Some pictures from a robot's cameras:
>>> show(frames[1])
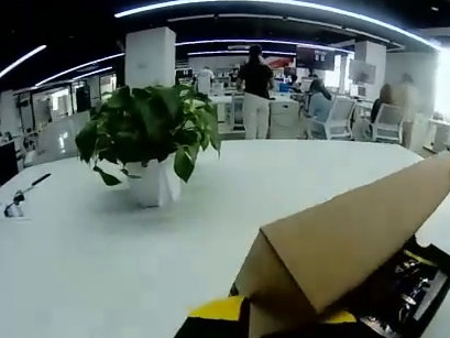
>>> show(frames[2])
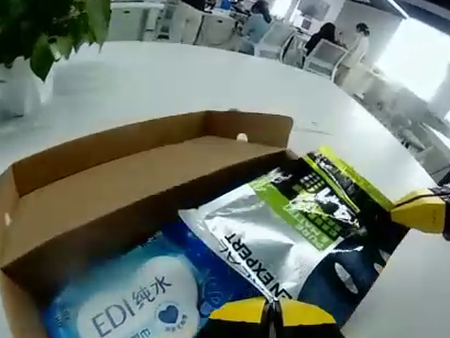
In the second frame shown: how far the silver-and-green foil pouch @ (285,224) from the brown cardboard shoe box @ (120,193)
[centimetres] Approx. 13 centimetres.
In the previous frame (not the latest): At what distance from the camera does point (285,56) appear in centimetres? Approx. 531 centimetres.
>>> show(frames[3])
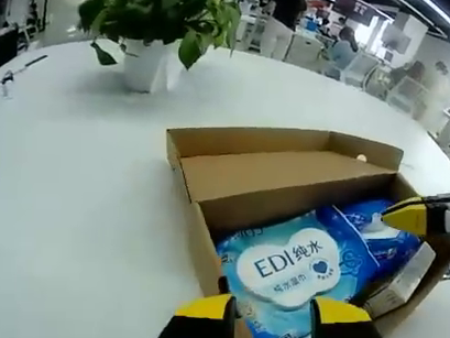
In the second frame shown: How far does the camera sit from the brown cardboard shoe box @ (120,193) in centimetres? Approx. 17 centimetres.
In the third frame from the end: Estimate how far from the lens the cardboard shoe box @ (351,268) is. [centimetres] Approx. 7 centimetres.
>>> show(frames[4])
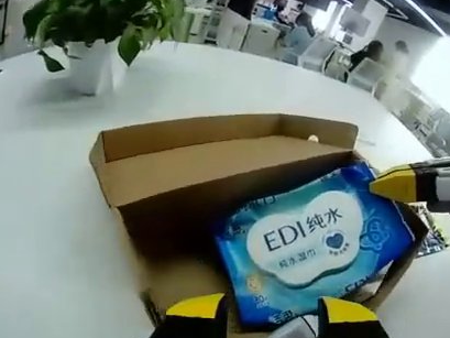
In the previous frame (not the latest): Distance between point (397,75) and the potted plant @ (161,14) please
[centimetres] Approx. 295 centimetres.
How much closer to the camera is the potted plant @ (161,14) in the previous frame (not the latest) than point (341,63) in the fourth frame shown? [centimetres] 234 centimetres.
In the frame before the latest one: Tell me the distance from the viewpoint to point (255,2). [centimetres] Approx. 426 centimetres.
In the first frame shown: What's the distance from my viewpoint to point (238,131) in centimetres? Approx. 302 centimetres.
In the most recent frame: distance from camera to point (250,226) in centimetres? Approx. 20 centimetres.
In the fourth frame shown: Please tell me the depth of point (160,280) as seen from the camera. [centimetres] Approx. 20 centimetres.
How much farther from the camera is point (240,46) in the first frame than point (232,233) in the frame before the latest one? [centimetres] 526 centimetres.
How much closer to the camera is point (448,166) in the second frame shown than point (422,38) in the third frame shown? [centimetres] 255 centimetres.
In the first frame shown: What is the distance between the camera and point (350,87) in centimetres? Approx. 308 centimetres.
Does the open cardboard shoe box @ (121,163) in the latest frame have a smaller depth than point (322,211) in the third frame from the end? No.
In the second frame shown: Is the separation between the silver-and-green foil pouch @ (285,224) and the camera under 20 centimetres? Yes.
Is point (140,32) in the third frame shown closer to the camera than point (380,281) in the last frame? No.
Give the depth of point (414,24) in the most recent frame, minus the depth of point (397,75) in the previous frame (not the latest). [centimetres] 90 centimetres.
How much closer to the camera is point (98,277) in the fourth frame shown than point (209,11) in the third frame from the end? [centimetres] 213 centimetres.
